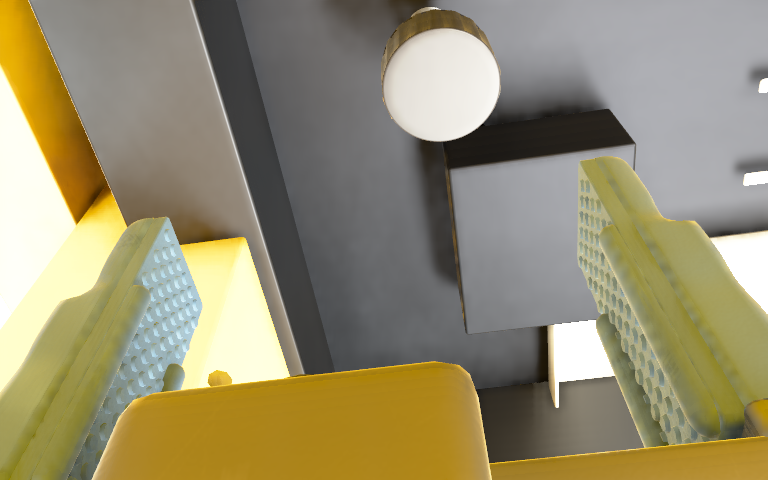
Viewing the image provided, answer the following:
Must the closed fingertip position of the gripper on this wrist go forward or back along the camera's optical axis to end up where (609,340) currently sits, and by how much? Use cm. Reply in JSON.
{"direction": "back", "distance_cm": 2.8}

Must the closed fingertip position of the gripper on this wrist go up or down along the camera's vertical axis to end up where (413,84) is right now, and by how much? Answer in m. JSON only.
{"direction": "up", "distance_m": 0.067}

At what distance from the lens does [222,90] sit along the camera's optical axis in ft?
1.00

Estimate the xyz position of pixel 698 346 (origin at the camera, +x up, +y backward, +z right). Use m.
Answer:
(-0.015, -0.095, 0.046)

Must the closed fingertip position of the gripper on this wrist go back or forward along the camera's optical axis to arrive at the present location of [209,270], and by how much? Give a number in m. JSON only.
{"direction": "forward", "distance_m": 0.164}

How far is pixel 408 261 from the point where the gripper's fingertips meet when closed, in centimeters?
28.8

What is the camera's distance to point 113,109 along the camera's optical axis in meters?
0.30

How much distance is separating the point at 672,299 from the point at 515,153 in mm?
258

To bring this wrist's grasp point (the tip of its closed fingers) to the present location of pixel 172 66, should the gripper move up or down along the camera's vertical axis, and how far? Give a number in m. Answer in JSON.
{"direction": "up", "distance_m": 0.077}

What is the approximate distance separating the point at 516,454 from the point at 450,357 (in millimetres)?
83

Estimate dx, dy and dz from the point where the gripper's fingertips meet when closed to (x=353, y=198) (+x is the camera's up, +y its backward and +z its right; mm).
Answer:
(26, -260, -18)

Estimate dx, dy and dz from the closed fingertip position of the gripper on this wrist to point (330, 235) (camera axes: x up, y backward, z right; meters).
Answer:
(0.002, -0.275, -0.034)

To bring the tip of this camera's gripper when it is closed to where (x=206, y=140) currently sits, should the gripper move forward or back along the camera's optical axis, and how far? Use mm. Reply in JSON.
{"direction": "forward", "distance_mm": 156}

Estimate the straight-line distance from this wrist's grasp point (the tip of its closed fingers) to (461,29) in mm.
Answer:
149

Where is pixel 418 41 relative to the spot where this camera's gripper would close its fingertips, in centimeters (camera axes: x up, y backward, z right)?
(8.3, -11.7, 1.6)

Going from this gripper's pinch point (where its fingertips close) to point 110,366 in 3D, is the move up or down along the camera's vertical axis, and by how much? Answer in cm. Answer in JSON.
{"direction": "down", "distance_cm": 2.3}

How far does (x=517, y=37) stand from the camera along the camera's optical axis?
0.36 m

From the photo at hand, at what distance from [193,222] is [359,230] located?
0.12m

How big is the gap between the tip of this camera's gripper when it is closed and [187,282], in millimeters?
47

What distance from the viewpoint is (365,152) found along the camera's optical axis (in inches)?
15.76
